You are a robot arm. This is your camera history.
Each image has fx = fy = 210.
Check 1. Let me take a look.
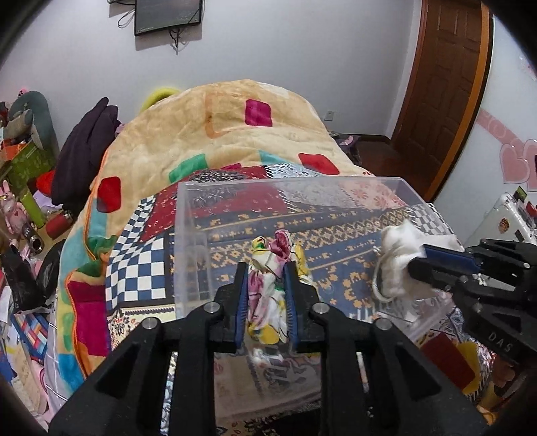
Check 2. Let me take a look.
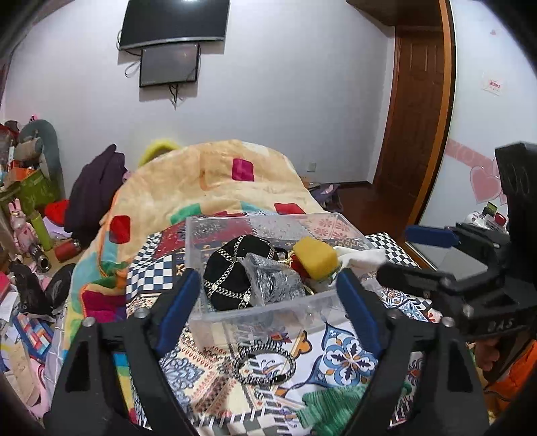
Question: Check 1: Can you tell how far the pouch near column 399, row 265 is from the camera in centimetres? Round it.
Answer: Close to 14 centimetres.

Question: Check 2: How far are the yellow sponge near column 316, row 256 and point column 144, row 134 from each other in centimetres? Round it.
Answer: Approximately 147 centimetres.

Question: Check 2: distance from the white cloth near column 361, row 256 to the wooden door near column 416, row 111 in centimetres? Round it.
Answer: It comes to 207 centimetres.

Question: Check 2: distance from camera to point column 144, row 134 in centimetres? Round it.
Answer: I'd say 117 centimetres.

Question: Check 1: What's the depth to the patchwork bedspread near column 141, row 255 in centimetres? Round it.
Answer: Estimated at 19 centimetres.

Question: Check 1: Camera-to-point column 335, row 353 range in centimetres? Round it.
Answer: 5 centimetres, roughly.

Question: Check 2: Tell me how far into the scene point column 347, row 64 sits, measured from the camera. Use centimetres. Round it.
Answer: Point column 347, row 64 sits about 141 centimetres away.

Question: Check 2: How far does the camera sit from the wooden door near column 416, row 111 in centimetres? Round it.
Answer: That's 142 centimetres.

